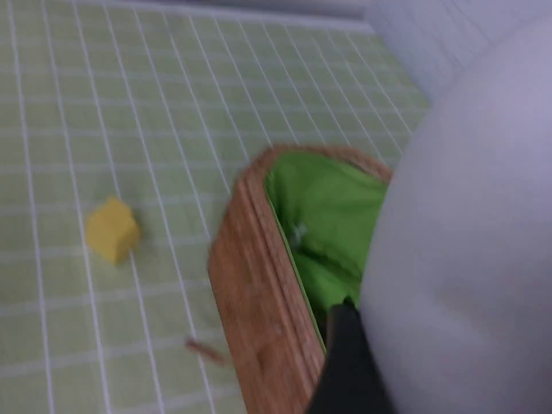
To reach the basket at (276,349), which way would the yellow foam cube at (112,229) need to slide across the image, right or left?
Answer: right
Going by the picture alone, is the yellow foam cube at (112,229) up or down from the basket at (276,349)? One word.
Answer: up
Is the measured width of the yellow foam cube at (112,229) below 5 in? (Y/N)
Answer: Y
